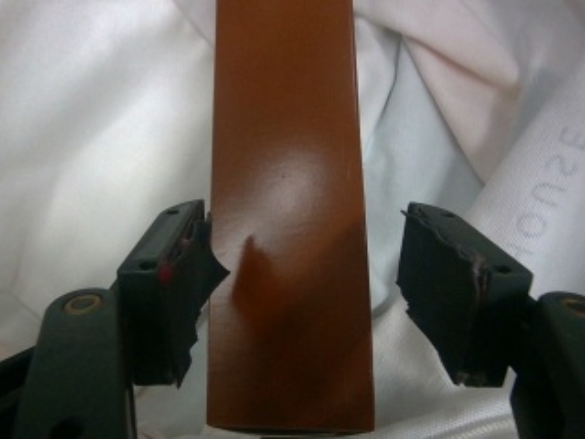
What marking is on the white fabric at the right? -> Faint, mirrored-looking printed letters
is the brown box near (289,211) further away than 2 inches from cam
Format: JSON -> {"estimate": true}
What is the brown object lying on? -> The brown object is lying on pale, crumpled fabric.
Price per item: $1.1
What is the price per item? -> The price per item is $1.1.
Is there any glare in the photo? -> Yes, a soft glare spot
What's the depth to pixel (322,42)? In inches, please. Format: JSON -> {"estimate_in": 5.3}
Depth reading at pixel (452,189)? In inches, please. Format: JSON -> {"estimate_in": 7.3}
